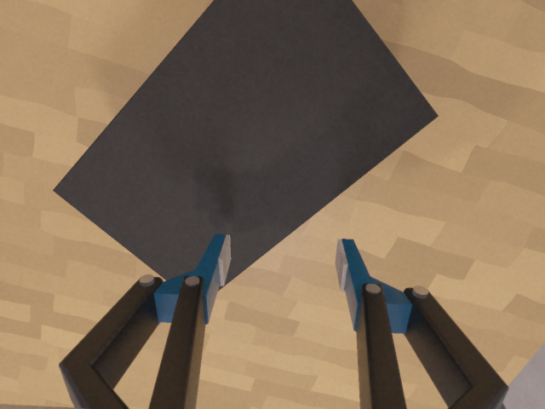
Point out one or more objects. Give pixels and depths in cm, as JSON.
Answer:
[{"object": "box", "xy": [246, 132], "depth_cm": 14.7}]

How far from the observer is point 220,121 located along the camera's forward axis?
0.477 feet

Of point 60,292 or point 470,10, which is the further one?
point 60,292

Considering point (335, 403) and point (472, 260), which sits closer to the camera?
point (472, 260)

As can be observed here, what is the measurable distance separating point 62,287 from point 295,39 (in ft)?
0.887

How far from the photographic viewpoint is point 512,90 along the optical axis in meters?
0.211

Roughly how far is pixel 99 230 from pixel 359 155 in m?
0.206

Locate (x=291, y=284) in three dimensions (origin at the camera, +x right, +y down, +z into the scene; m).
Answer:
(0.015, 0.063, 0.276)

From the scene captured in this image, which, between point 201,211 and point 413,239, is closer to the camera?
point 201,211

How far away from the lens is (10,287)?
11.33 inches

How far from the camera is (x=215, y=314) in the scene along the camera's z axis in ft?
0.958

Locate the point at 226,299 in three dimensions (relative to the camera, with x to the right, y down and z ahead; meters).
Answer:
(-0.037, 0.077, 0.285)

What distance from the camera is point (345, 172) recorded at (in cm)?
15.3

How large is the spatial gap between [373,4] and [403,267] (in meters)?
0.180

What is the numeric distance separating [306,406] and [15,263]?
28.4 cm

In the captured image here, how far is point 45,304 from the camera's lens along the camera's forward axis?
0.294 meters

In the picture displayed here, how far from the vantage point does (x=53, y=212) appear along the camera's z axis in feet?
0.844

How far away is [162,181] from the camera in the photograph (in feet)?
0.517
